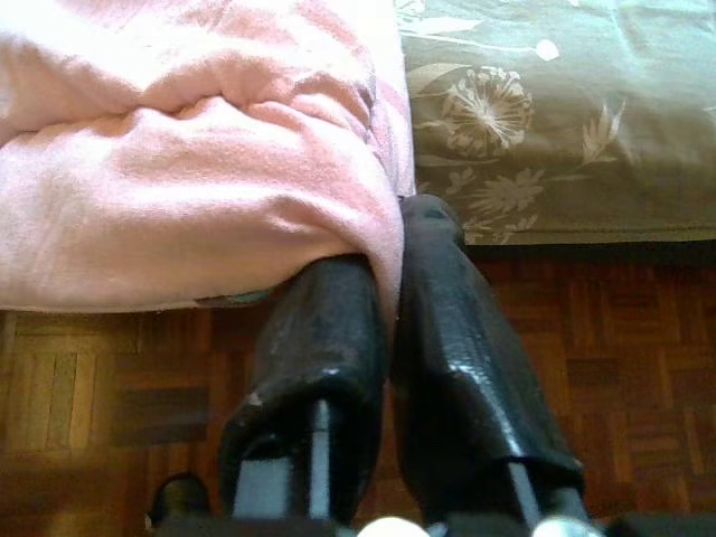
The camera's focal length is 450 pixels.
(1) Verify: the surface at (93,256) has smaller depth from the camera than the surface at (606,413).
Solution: yes
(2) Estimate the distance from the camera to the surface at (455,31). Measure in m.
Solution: That's 0.412 meters.
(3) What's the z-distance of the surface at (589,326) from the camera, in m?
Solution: Its depth is about 0.846 meters.
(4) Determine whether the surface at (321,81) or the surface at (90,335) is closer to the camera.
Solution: The surface at (321,81) is nearer.
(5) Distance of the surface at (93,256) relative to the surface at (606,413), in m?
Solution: I'd say 0.954 meters.
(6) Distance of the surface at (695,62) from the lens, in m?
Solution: Its depth is about 0.461 meters.
